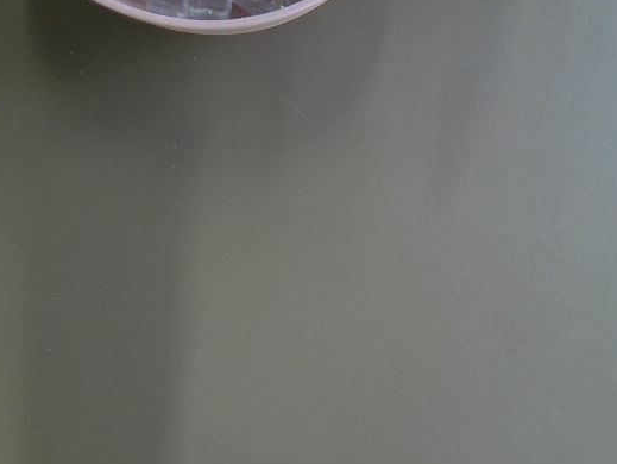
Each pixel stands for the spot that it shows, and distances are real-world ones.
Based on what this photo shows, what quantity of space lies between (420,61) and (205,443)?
0.269 metres

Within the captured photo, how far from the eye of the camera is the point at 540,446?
35.4 centimetres

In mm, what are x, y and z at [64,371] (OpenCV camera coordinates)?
(-147, 85, 337)

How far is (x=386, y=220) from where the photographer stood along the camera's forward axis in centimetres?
33.7

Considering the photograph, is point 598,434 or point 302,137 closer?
point 302,137

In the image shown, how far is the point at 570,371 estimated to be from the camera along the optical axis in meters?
0.350

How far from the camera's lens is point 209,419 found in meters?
0.343

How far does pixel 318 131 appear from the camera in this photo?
13.02 inches

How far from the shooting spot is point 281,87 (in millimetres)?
327

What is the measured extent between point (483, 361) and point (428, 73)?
183 mm

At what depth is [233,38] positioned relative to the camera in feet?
1.062

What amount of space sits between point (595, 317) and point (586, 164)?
98mm

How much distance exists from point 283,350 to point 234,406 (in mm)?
47

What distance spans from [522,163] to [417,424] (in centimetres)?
17.8

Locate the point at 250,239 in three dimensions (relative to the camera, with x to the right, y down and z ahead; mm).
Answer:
(-35, 5, 335)

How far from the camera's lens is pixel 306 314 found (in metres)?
0.340

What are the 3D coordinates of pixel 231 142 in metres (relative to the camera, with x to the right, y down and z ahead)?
(-0.046, -0.053, 0.329)

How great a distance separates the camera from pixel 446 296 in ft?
1.125

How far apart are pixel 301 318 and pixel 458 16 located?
0.206m
